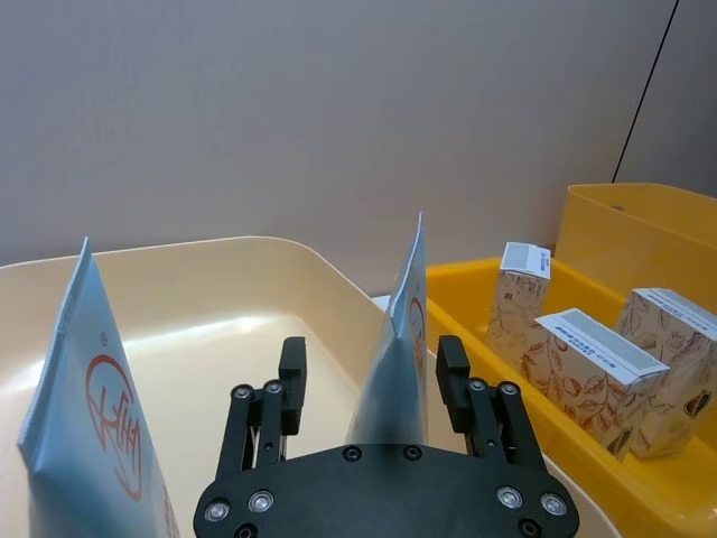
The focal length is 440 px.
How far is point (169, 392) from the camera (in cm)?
31.2
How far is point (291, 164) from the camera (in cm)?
36.7
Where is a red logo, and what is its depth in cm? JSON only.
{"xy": [113, 406], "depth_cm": 11.3}
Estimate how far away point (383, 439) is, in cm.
14.5
